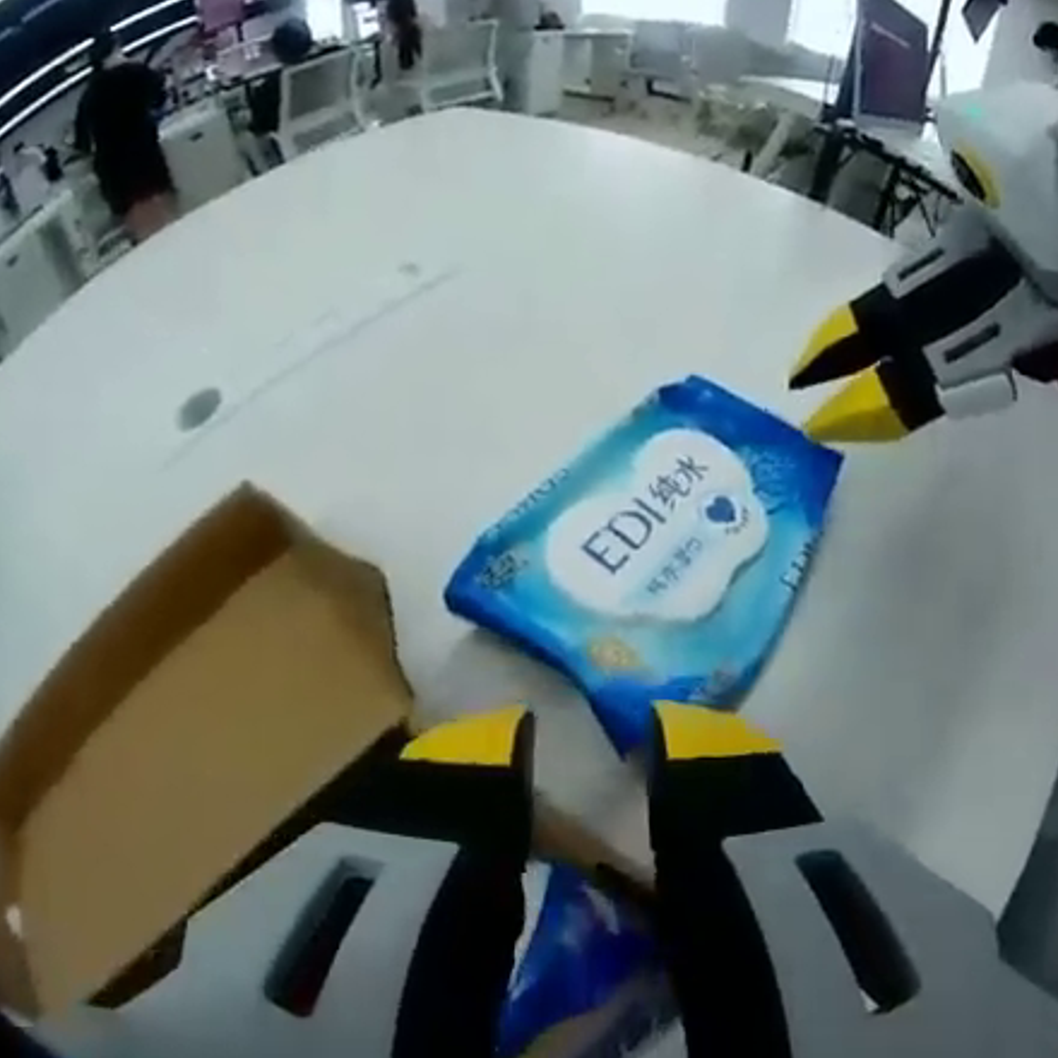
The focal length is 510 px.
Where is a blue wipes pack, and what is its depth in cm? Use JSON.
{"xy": [650, 566], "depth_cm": 20.0}
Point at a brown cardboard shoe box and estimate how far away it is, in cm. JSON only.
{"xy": [191, 727], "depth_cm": 15.5}
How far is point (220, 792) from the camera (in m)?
0.142
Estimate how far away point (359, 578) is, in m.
0.119
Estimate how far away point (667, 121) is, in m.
3.342
